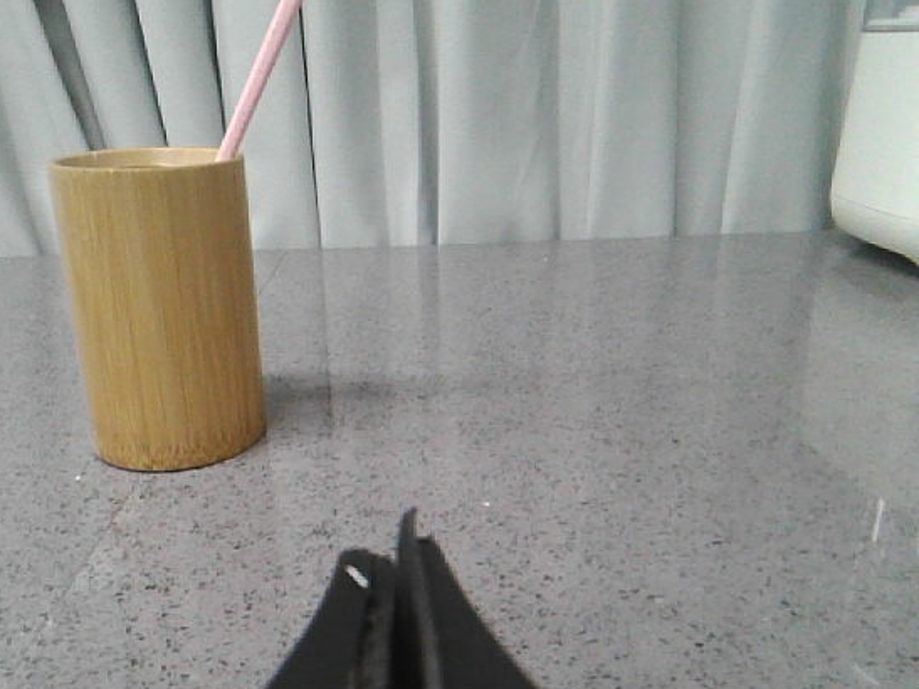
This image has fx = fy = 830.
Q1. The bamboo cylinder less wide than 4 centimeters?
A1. nope

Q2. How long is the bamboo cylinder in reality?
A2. 15.1 centimeters

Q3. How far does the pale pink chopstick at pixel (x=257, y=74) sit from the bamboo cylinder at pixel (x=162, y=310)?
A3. 10.4 centimeters

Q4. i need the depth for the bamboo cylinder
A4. 34.0 centimeters

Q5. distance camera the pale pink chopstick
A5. 34.2 centimeters

